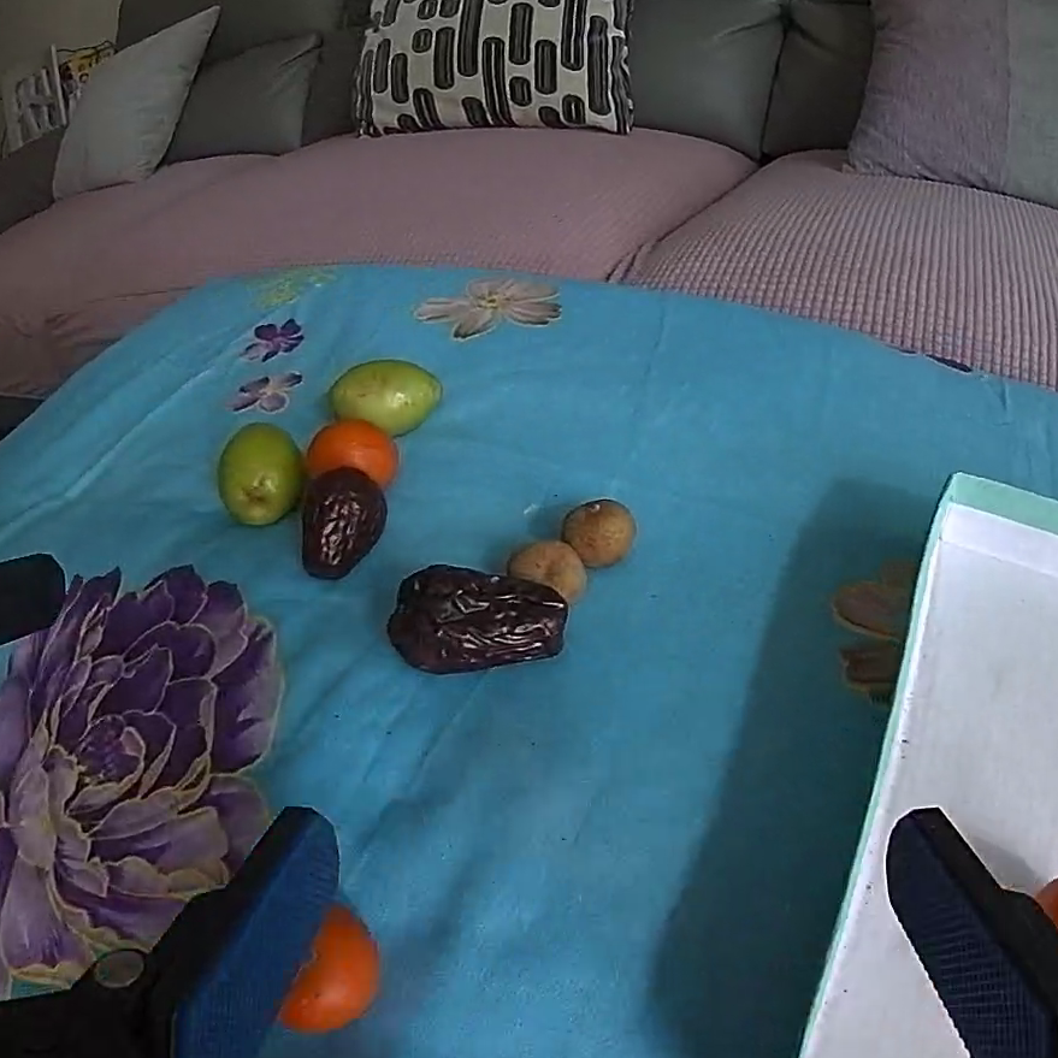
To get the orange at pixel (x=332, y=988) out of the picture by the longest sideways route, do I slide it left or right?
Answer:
right
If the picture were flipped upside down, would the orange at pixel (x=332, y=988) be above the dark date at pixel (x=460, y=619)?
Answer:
yes
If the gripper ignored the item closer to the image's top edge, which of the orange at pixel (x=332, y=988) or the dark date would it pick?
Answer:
the orange
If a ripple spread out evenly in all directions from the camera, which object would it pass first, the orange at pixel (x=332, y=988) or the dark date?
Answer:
the orange
